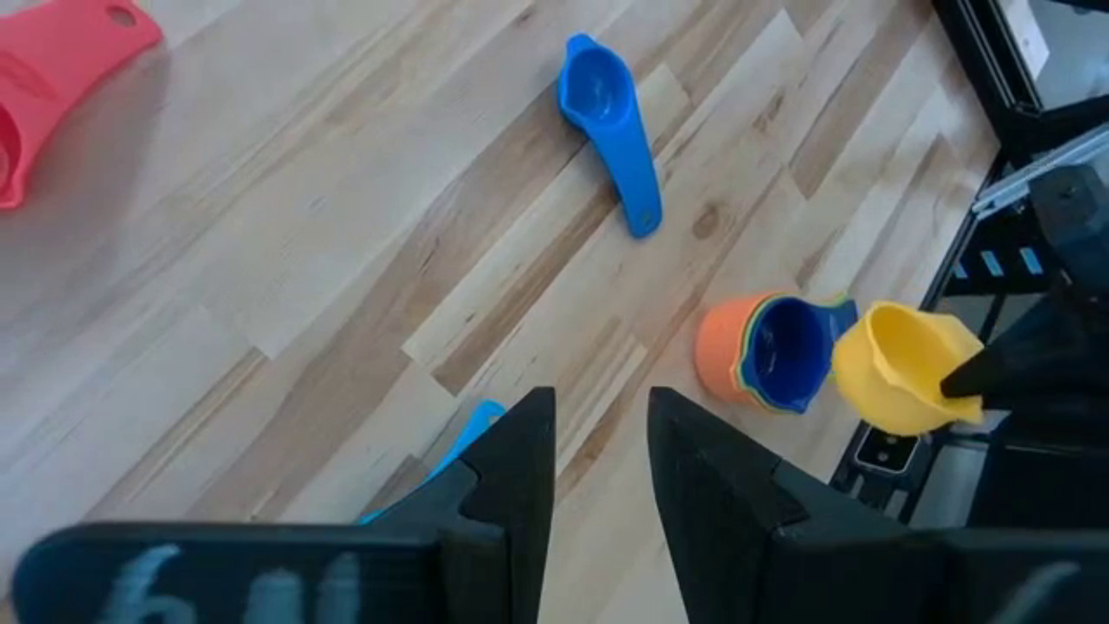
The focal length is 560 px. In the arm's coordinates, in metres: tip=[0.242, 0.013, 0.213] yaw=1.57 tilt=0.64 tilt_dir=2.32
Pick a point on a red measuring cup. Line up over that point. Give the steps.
Red measuring cup: pixel (71, 40)
Spot straight below the gripper: (381, 376)
Gap right in the picture: about -0.136 m
Gap up in the picture: about 0.145 m
Picture right, in the arm's axes = (cos(yaw), sin(yaw)) = (cos(1.57), sin(1.57)) = (0.001, 1.000)
Picture up, in the arm's axes = (-sin(yaw), cos(yaw)) = (-1.000, 0.001)
Move = gap right * picture right + gap up * picture up = -0.136 * (0.001, 1.000) + 0.145 * (-1.000, 0.001) = (-0.145, -0.136) m
Goal = tip + move = (0.242, 0.013) + (-0.145, -0.136) = (0.097, -0.123) m
Length of the move = sqrt((-0.145)^2 + (-0.136)^2) = 0.199 m
Lined up already (within 0.02 m)? 0.199 >= 0.02, so no
